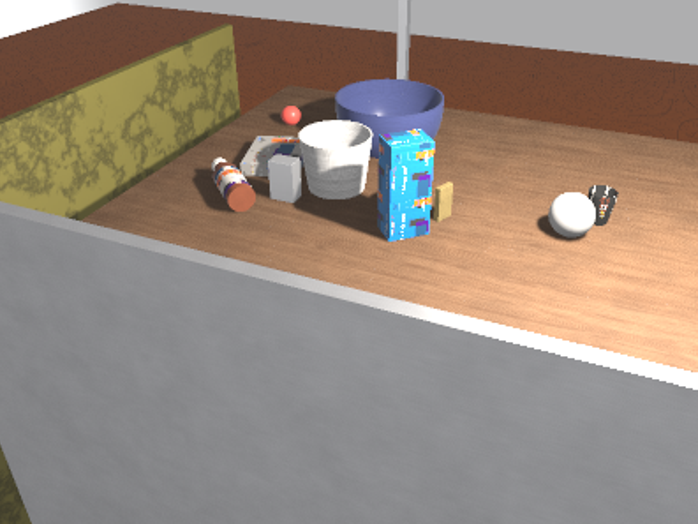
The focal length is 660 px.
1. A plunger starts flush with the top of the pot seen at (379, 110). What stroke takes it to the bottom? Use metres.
approximately 0.099 m
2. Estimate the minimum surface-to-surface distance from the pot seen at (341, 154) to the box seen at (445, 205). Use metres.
approximately 0.148 m
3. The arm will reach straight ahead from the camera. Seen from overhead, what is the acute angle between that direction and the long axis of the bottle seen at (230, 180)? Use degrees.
approximately 24°
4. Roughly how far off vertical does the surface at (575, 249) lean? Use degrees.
approximately 90°
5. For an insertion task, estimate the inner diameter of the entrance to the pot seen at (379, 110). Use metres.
approximately 0.214 m
